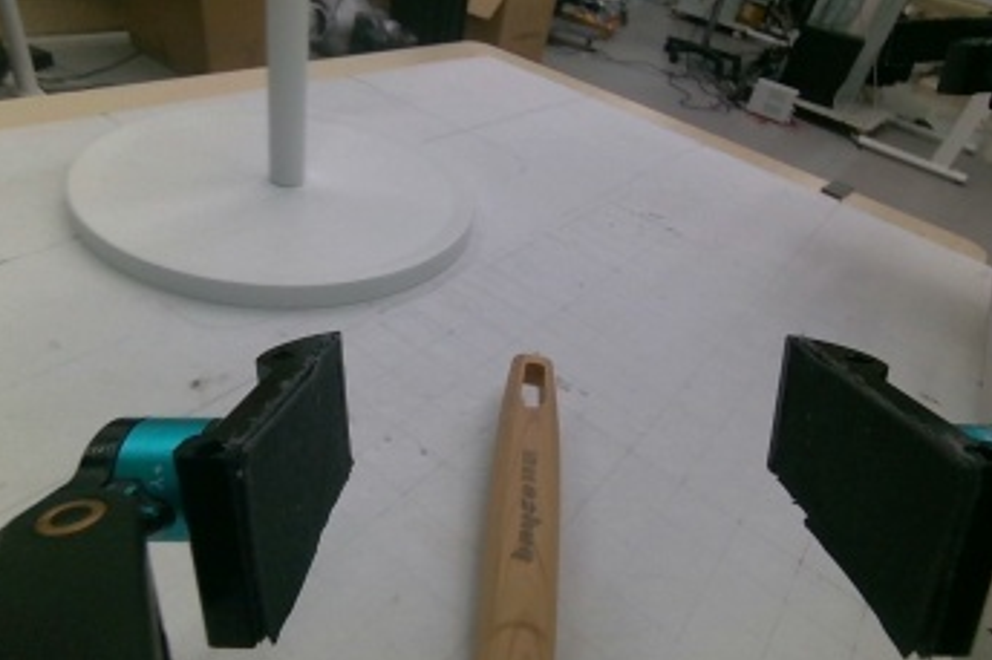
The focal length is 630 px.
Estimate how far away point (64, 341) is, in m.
0.239
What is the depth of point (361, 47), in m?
2.406
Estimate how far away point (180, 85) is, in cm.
45.6
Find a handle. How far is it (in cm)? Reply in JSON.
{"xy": [523, 528], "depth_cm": 18.7}
